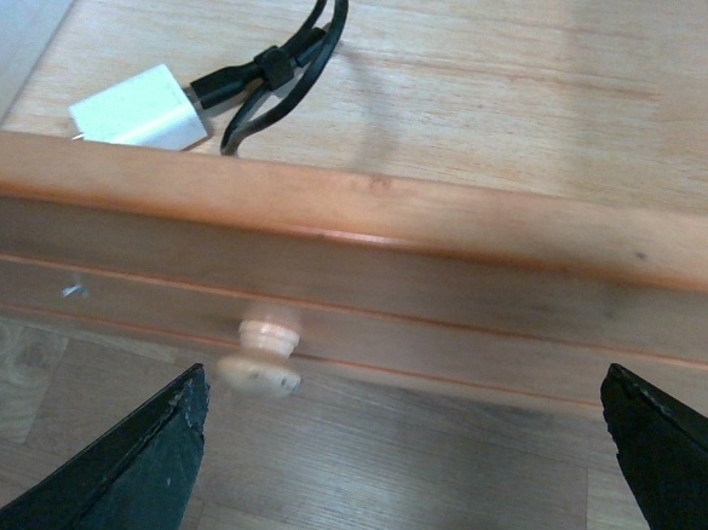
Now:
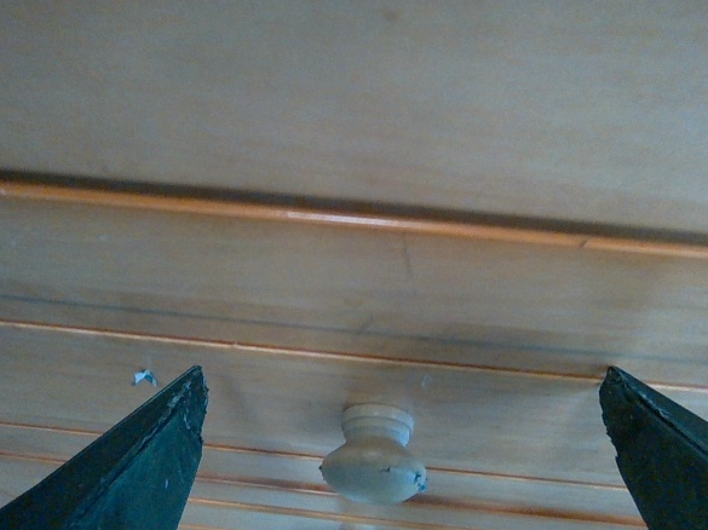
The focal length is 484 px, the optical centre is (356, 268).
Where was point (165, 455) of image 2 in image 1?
on the gripper
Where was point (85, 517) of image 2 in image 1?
on the gripper
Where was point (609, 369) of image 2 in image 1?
on the gripper
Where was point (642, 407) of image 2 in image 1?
on the gripper
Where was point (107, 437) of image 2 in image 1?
on the gripper
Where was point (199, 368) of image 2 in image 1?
on the gripper
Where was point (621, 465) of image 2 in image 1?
on the gripper
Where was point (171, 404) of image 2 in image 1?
on the gripper
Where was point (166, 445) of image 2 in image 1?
on the gripper
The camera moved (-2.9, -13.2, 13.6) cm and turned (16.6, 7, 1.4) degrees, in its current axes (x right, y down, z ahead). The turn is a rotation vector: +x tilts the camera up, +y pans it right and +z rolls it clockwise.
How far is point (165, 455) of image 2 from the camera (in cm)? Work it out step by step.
Same point in image 1: it moves with the camera, so can't triangulate
Estimated depth ≈ 8.2 cm
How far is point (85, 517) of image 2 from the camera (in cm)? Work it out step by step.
Same point in image 1: it moves with the camera, so can't triangulate
Estimated depth ≈ 6.3 cm
